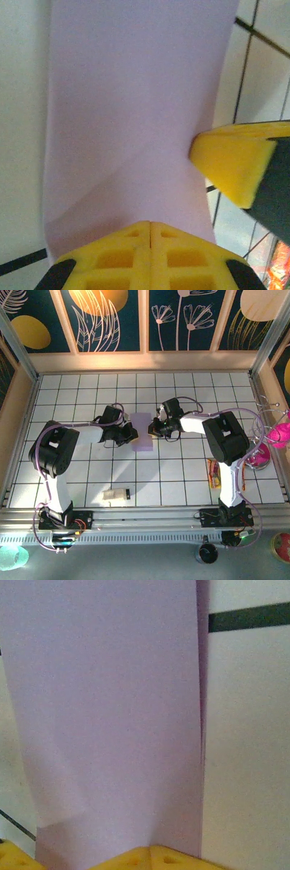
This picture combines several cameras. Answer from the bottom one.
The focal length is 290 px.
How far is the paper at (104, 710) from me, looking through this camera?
3.4 inches

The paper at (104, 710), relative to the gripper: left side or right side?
left

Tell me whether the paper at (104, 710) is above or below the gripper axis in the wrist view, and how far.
1.8 inches up

